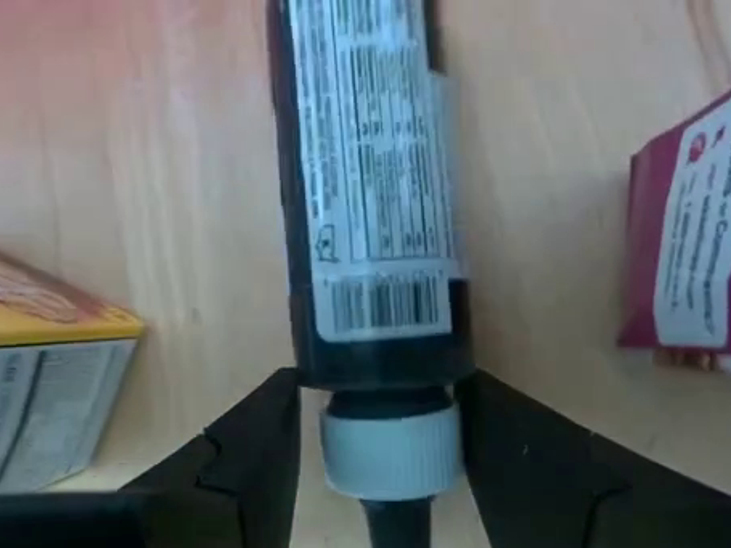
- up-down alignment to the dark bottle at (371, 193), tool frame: Up: 4 centimetres.
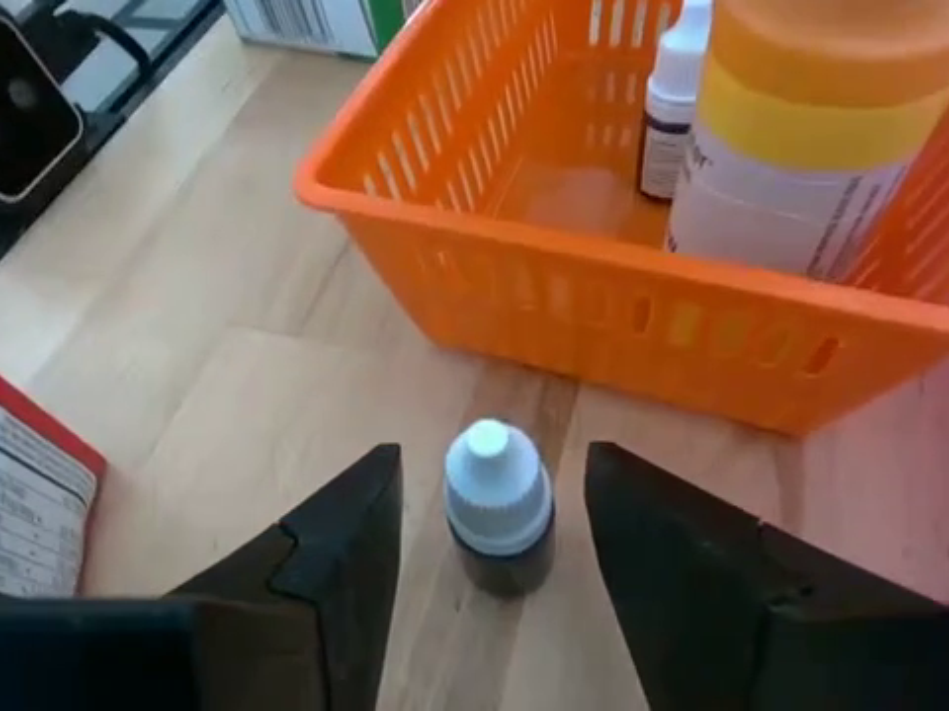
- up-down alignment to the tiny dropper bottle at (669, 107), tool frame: Up: 6 centimetres.
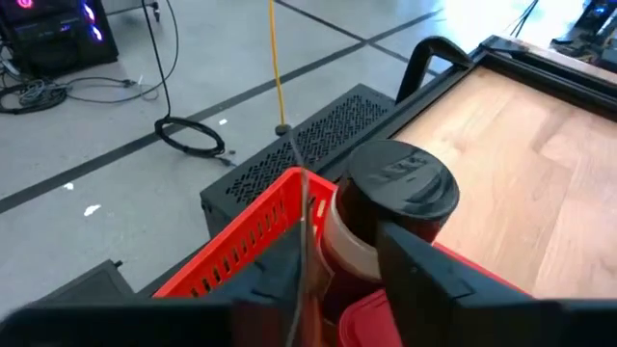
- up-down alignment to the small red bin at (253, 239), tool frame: Down: 3 centimetres.
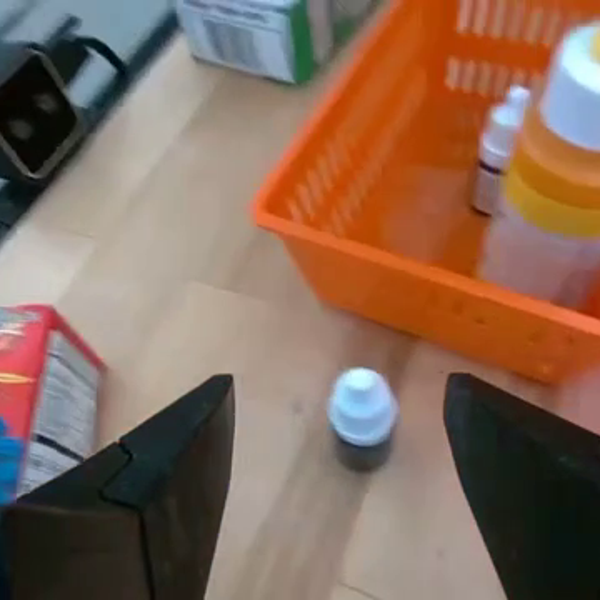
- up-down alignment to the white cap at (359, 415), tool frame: Down: 2 centimetres.
